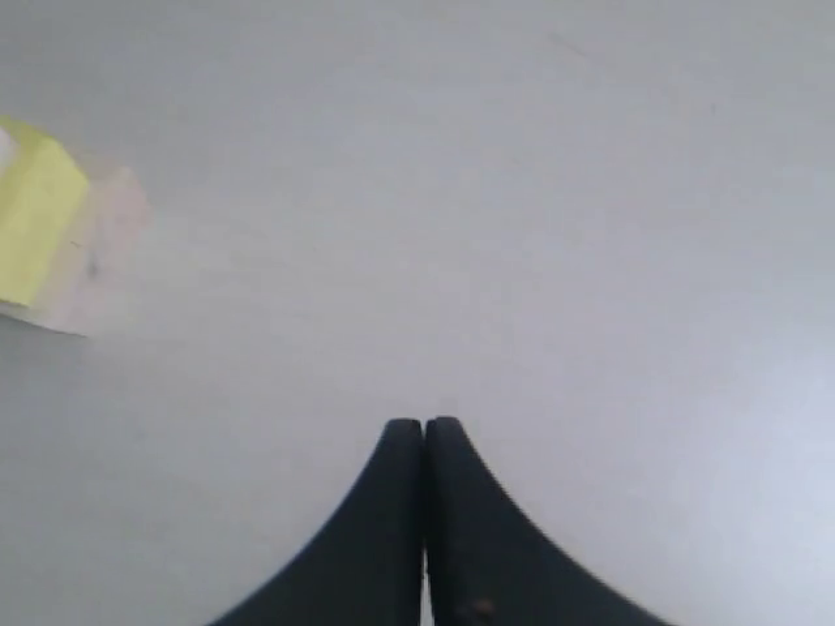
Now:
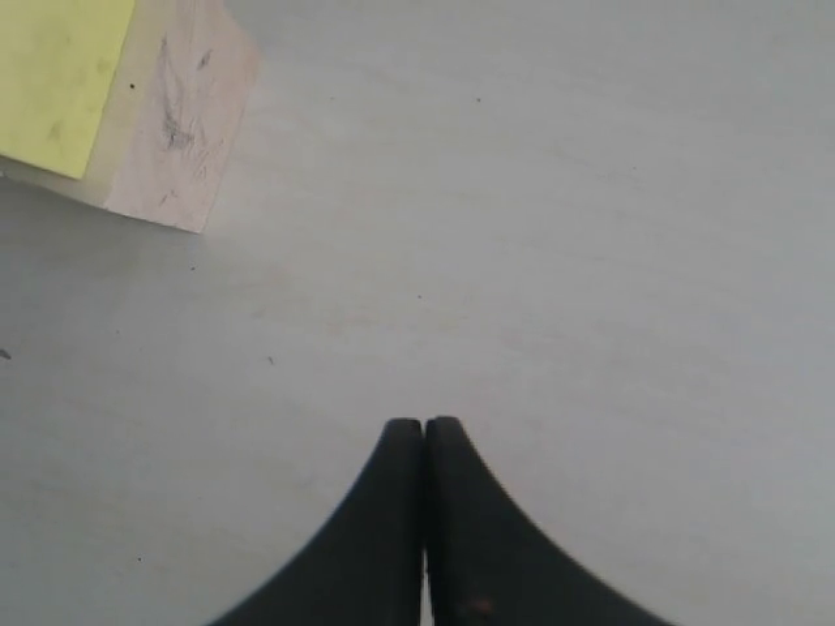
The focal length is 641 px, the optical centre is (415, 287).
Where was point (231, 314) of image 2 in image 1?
[108, 400]
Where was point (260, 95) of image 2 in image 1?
[146, 235]
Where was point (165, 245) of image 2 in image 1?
[55, 345]
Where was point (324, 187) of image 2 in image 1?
[192, 305]
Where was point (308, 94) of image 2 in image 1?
[184, 237]
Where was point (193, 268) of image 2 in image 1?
[79, 363]
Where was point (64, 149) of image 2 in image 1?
[27, 288]
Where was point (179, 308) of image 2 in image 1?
[64, 395]
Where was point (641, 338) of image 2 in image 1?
hidden
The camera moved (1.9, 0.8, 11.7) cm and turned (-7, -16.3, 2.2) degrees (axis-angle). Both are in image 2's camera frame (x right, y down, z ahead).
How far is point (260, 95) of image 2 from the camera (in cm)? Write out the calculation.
In image 1: (146, 235)
Lens distortion: small
Without the rotation = (146, 235) rotated by (7, 16.3, -2.2) degrees = (337, 168)
Shift in x = 337 − 260 = 77 px
Pixels from centre = 337 − 415 = -78 px
Depth = (focal length × move right − pixels from centre × move ahead) / shift = (641 × 1.9 − (-78) × 11.7) / 77 = (1217.9 − (-912.6)) / 77 = 2130.5 / 77 = 27.7 cm
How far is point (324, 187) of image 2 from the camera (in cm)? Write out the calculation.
In image 1: (192, 305)
Lens distortion: small
Without the rotation = (192, 305) rotated by (7, 16.3, -2.2) degrees = (382, 232)
Shift in x = 382 − 324 = 58 px
Pixels from centre = 382 − 415 = -33 px
Depth = (focal length × move right − pixels from centre × move ahead) / shift = (641 × 1.9 − (-33) × 11.7) / 58 = (1217.9 − (-386.1)) / 58 = 1604 / 58 = 27.7 cm
